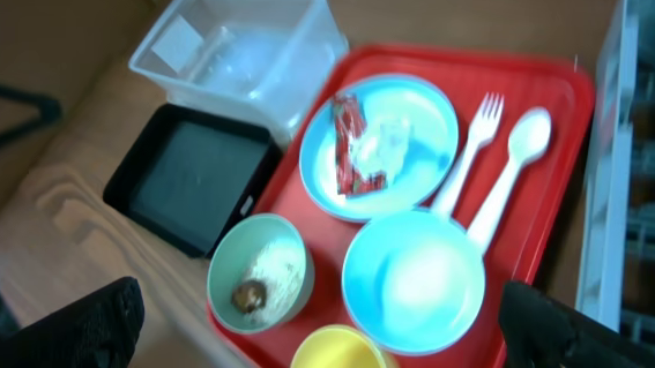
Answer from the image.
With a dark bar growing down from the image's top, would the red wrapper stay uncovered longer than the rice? no
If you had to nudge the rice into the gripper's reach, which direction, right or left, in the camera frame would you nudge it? right
